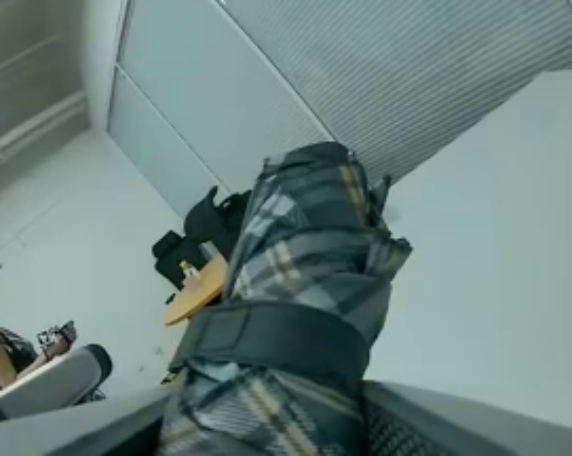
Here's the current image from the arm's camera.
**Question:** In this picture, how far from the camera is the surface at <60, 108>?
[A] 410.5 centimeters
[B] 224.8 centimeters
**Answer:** [B]

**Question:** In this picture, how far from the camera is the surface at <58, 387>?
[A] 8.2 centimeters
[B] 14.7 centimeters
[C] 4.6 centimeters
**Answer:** [B]

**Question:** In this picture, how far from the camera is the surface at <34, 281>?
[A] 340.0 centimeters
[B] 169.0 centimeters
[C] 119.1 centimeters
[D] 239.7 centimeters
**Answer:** [D]

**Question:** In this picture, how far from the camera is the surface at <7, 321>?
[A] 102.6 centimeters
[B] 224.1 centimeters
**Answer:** [B]

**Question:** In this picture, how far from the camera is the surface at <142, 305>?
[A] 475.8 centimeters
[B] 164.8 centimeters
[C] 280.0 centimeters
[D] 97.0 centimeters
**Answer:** [C]

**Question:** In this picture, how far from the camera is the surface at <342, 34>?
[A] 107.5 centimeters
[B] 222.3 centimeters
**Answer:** [A]

